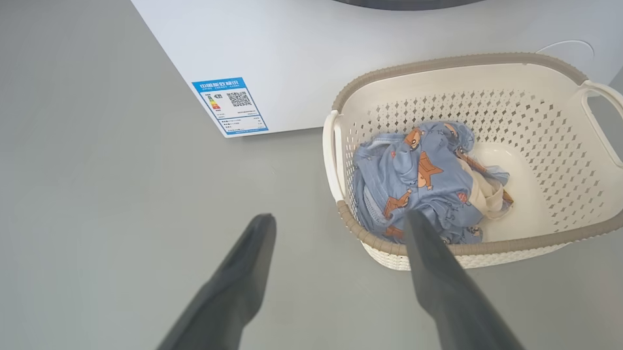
Looking at this photo, is point [130, 25] farther from the camera than the blue label at [230, 107]? Return a boolean.
Answer: True
how far away is point [251, 57] from the camera in this shot
Answer in cm.
Answer: Around 36.9 cm.
If you measured from the camera, would point [461, 315] or point [378, 120] be closer?
Answer: Point [461, 315].
Assess if point [510, 189] is at a larger distance from the camera than point [418, 342]. Return a boolean.
Answer: True
What distance separates point [186, 16] from the camera in cm?
Answer: Around 32.7 cm.
Any idea how far point [251, 57] is from the blue label at [230, 107] in cm?
Answer: Around 9.4 cm.
